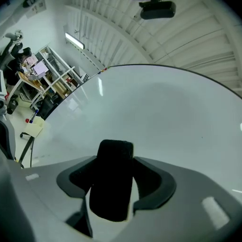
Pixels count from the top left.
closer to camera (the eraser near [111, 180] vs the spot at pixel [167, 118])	eraser near [111, 180]
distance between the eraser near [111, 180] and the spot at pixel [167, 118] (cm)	16.5
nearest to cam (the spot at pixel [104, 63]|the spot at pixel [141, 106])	spot at pixel [141, 106]
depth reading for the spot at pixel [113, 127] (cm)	17.8
